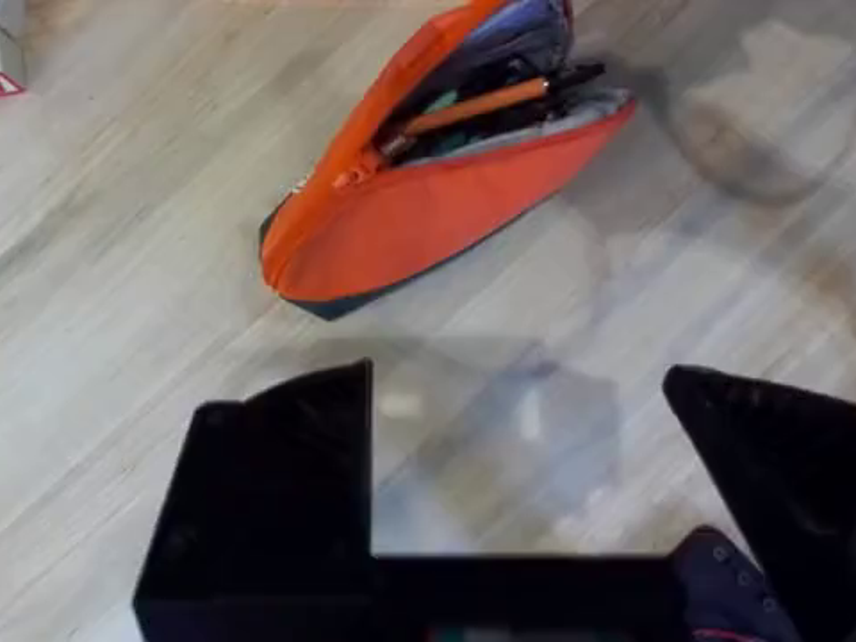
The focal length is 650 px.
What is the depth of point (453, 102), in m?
0.38
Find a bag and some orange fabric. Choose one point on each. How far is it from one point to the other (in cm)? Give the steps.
Bag: pixel (403, 198), depth ≈ 34.2 cm
Orange fabric: pixel (364, 230), depth ≈ 35.1 cm
Difference across the image ≈ 2.6 cm
Depth difference = 35.1 - 34.2 = 0.9 cm
Distance = √(difference across the image² + depth difference²) = √(2.6² + 0.9²) = 2.8 cm
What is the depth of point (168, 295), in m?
0.42
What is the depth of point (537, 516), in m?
0.40
